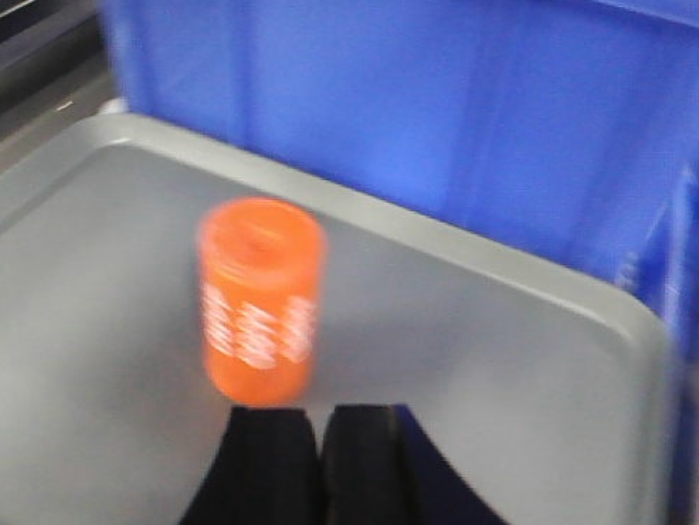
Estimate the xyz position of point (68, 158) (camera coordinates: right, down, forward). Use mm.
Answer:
(-165, -61, 406)

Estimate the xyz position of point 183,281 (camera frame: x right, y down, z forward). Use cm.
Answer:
(-8.4, 1.0, 35.1)

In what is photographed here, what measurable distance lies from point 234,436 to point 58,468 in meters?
0.20

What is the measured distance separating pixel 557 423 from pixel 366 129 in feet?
0.55

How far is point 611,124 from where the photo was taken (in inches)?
11.96

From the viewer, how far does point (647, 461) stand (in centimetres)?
30.6

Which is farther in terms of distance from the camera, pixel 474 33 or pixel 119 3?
pixel 119 3

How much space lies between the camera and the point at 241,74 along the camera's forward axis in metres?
0.37

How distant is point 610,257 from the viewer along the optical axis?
13.60 inches

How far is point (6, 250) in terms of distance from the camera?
352mm

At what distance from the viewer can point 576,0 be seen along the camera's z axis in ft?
0.92

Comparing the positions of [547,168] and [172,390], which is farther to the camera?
[547,168]

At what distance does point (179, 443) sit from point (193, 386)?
0.03 meters

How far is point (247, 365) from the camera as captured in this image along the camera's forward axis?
0.907 ft

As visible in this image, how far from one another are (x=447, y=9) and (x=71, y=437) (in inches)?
9.31

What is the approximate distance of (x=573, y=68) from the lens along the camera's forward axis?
0.29 metres

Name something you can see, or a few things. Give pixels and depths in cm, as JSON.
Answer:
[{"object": "capacitor", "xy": [261, 302], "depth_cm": 25.1}]

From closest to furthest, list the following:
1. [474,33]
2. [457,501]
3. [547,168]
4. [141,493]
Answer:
[457,501] → [141,493] → [474,33] → [547,168]
